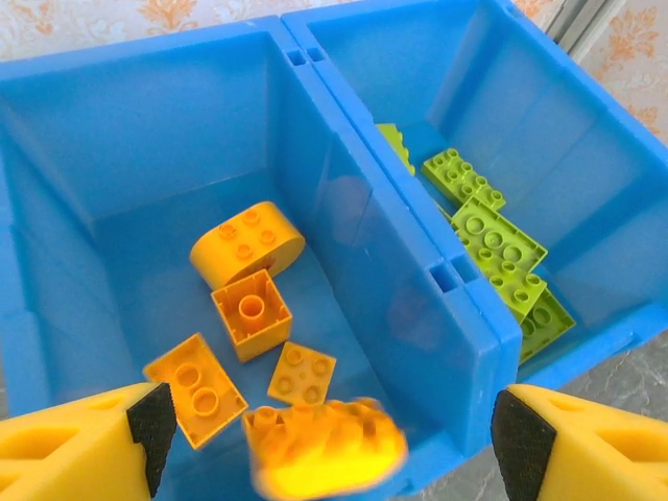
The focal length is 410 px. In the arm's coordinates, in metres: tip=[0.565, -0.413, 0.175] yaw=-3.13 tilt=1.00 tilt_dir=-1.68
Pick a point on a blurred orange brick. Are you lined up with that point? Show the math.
Blurred orange brick: at (325, 448)
Spot straight below the gripper: (301, 440)
Error right in the image ≈ 0.009 m
Error up in the image ≈ -0.003 m
Image right, in the arm's axes = (cos(yaw), sin(yaw)) = (cos(-3.13), sin(-3.13)) = (-1.000, -0.012)
Image up, in the arm's axes = (-sin(yaw), cos(yaw)) = (0.012, -1.000)
Move = error right × image right + error up × image up = 0.009 × (-1.000, -0.012) + (-0.003) × (0.012, -1.000) = (-0.009, 0.003) m
Target = tip + move = (0.565, -0.413) + (-0.009, 0.003) = (0.556, -0.410) m
Length of the move = √((-0.009)² + 0.003²) = 0.009 m
Lined up (within 0.02 m)? 0.009 < 0.02, so yes
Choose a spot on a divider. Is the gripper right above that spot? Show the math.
Divider: at (355, 209)
Spot straight below the gripper: (301, 440)
Error right in the image ≈ 0.021 m
Error up in the image ≈ 0.102 m
Image right, in the arm's axes = (cos(yaw), sin(yaw)) = (cos(-3.13), sin(-3.13)) = (-1.000, -0.012)
Image up, in the arm's axes = (-sin(yaw), cos(yaw)) = (0.012, -1.000)
Move = error right × image right + error up × image up = 0.021 × (-1.000, -0.012) + 0.102 × (0.012, -1.000) = (-0.020, -0.102) m
Target = tip + move = (0.565, -0.413) + (-0.020, -0.102) = (0.545, -0.515) m
Length of the move = √((-0.020)² + (-0.102)²) = 0.104 m
Lined up (within 0.02 m)? 0.104 ≥ 0.02, so no
